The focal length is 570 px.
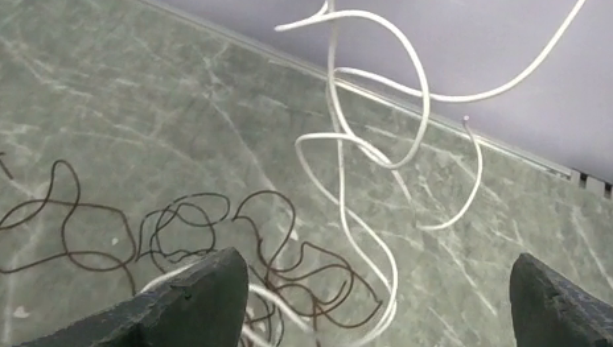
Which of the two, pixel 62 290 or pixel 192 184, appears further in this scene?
pixel 192 184

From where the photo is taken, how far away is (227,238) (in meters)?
0.467

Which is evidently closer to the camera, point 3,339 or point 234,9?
point 3,339

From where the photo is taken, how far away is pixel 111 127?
20.85 inches

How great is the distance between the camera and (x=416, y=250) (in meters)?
0.480

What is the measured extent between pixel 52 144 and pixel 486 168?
392mm

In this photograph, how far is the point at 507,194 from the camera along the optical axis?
537 mm

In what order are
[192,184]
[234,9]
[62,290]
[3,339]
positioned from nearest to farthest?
[3,339], [62,290], [192,184], [234,9]

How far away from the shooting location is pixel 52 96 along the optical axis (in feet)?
1.792

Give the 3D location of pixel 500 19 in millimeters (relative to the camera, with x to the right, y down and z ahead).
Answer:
(191, -153, 546)

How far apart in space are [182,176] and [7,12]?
0.269 meters

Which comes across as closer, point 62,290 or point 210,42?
point 62,290

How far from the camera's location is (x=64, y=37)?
0.601 meters

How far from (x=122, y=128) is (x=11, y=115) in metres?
0.087

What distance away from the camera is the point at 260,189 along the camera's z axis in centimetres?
50.5

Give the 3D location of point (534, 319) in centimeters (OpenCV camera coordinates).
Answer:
(4.9, 3.1, 11.5)

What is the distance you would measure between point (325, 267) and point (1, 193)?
9.88 inches

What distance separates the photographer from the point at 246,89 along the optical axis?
587mm

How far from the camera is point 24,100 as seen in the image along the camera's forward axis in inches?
21.21

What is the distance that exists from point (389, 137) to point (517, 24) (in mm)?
169

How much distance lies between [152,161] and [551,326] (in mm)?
444

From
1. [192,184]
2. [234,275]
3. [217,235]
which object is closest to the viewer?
[234,275]

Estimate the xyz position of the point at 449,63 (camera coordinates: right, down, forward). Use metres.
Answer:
(0.155, -0.118, 0.604)
